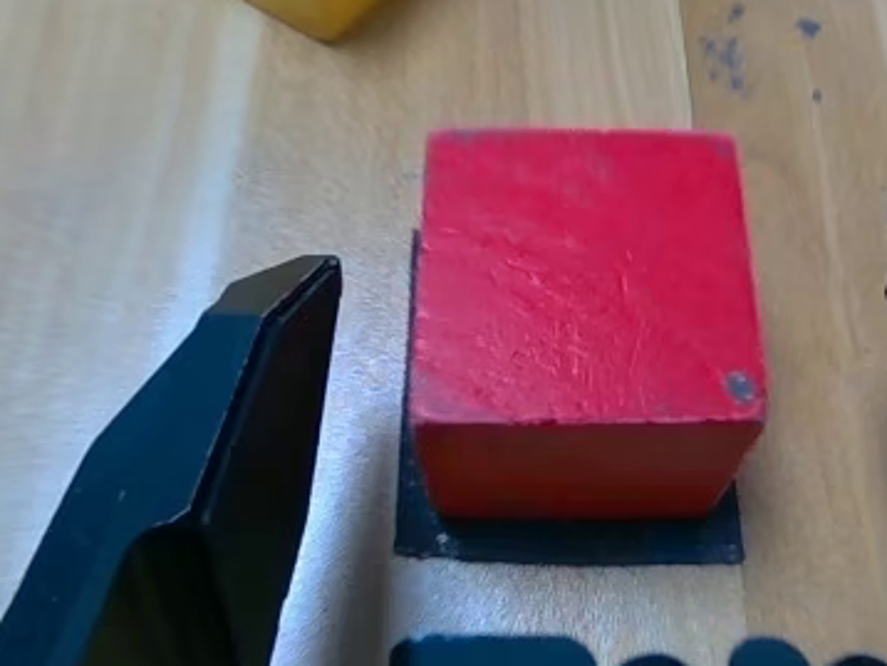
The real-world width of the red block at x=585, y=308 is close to 3.9 centimeters.
